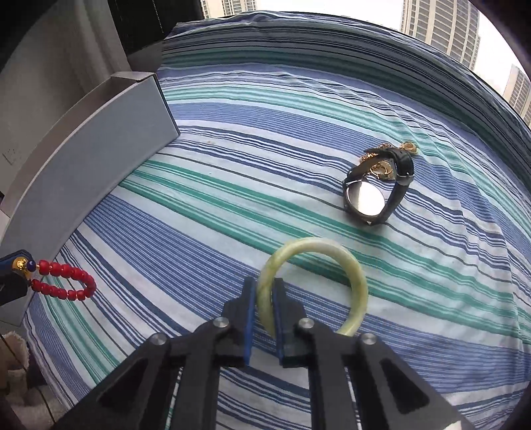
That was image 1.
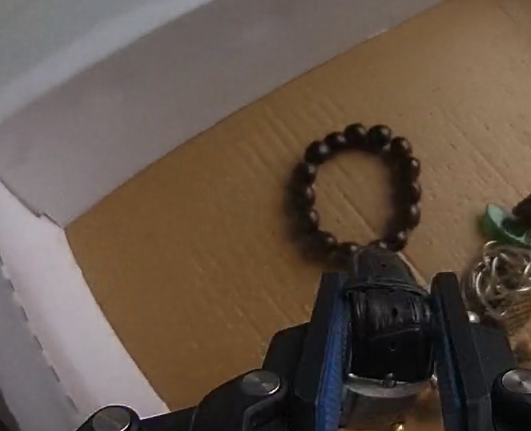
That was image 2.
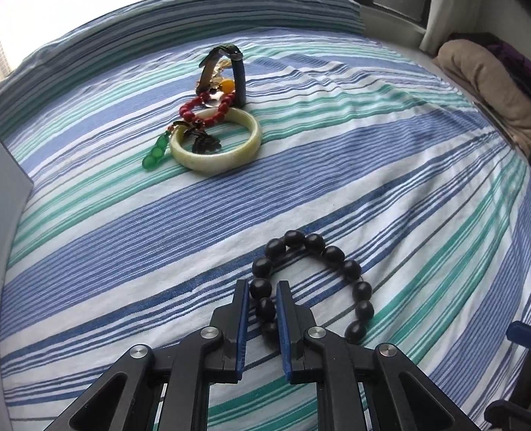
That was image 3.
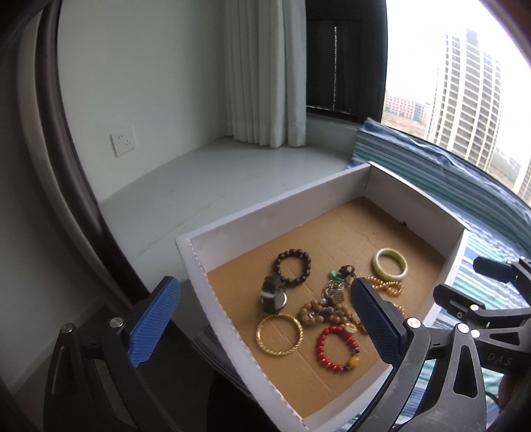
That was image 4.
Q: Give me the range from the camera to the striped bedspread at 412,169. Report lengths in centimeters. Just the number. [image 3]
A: 18.8
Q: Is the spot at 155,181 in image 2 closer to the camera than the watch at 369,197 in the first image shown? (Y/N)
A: N
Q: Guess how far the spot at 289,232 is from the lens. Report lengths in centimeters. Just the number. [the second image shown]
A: 24.5
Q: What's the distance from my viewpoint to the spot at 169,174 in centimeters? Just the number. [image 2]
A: 25.7
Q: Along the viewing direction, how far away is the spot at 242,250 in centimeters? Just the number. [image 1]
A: 16.1
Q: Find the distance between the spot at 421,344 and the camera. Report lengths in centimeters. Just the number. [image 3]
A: 10.7
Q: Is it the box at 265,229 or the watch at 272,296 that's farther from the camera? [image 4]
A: box
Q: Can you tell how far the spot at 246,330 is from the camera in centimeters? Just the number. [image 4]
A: 27.5
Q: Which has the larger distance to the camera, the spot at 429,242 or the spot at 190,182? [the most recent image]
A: spot at 190,182
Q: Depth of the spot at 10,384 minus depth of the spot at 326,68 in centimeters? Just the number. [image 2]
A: -15.5
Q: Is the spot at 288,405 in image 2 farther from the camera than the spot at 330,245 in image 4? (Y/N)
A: N
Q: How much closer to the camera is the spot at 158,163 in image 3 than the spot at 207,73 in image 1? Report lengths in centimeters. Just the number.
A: 18.4
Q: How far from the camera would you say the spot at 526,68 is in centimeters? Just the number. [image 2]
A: 28.3
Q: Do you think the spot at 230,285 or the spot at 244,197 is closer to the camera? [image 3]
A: spot at 230,285
